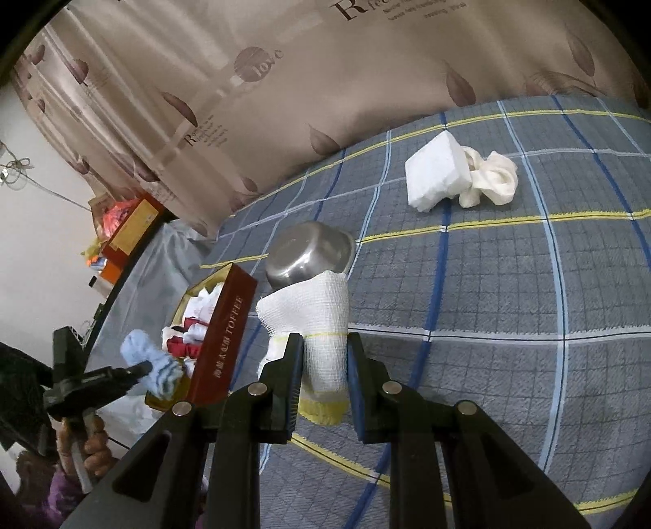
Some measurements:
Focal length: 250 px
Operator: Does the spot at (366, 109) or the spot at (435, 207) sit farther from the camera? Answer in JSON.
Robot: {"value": "spot at (366, 109)"}
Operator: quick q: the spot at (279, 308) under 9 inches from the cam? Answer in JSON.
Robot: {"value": true}
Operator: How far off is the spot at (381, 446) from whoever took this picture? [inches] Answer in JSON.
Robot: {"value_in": 5.5}
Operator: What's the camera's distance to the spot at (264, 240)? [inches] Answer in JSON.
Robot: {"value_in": 18.2}
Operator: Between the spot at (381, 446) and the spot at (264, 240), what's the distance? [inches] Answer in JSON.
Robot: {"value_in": 15.8}
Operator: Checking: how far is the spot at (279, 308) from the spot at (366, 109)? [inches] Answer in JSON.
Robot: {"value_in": 16.1}
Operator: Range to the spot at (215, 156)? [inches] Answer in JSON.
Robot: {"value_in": 23.7}
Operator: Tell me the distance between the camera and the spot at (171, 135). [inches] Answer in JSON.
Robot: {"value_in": 21.8}
